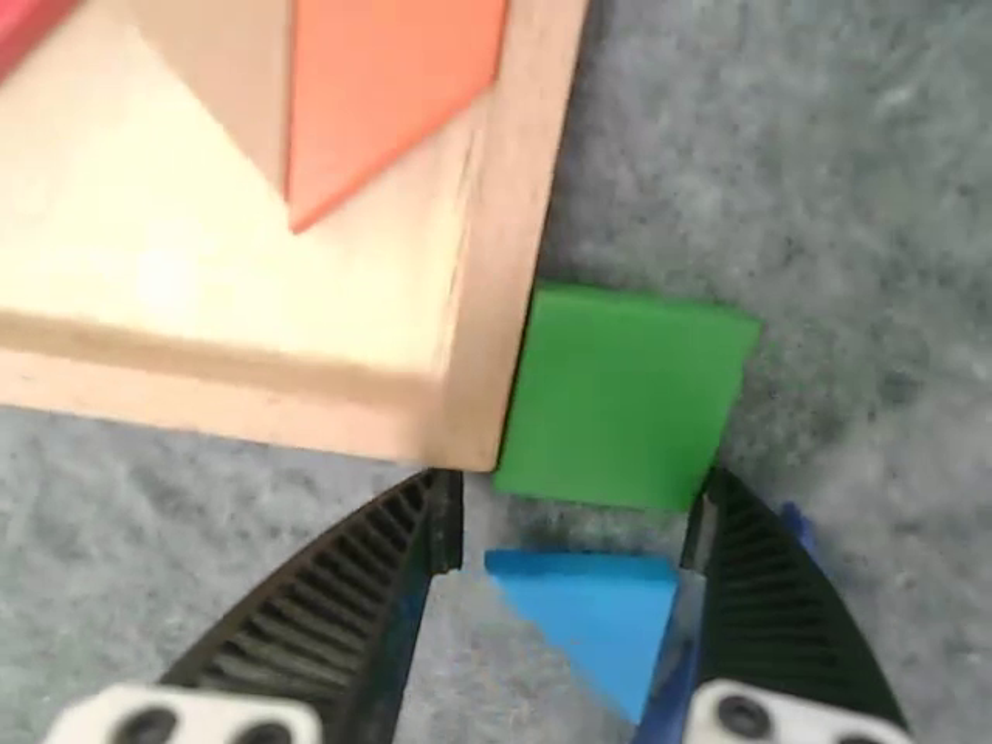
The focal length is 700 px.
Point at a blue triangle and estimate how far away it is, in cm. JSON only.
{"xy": [600, 608], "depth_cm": 13.1}
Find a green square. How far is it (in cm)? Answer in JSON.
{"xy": [628, 378], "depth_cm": 11.5}
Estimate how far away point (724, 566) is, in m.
0.099
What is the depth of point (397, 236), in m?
0.113
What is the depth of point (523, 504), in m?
0.133
